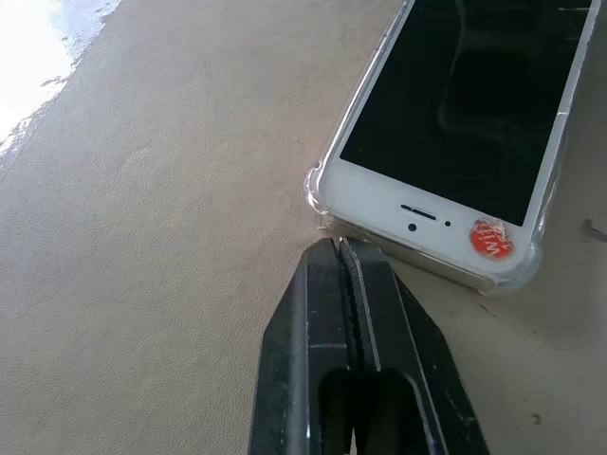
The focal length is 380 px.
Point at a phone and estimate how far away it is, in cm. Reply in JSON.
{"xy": [399, 182], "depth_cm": 10.3}
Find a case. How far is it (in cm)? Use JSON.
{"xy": [487, 283], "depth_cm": 9.3}
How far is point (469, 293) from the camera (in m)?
0.101
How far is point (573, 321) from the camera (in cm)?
9.4
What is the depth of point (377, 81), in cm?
11.1
